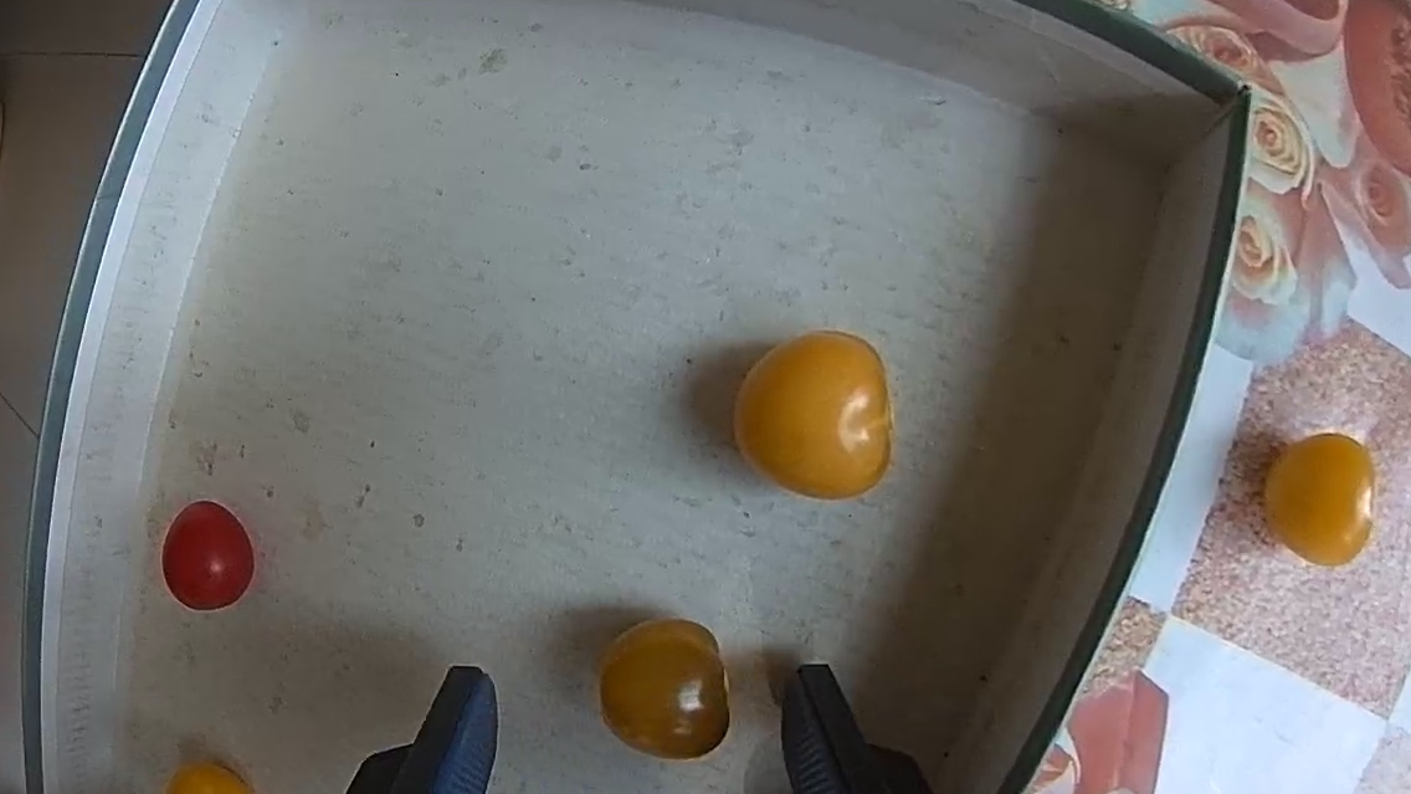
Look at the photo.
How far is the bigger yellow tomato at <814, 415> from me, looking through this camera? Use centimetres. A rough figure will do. Measured from the camera, the bigger yellow tomato at <814, 415> is 10 cm away.
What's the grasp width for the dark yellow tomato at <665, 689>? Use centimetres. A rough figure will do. A gripper closing on the dark yellow tomato at <665, 689> needs an opening of about 2 cm.
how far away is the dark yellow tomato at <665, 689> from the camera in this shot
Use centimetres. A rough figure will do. Along the camera's viewing axis, the dark yellow tomato at <665, 689> is 11 cm out.
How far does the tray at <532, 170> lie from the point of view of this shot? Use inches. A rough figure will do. The distance from the camera to the tray at <532, 170> is 5 in.
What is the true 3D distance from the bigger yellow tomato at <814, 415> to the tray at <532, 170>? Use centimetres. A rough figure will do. The distance of the bigger yellow tomato at <814, 415> from the tray at <532, 170> is about 8 cm.
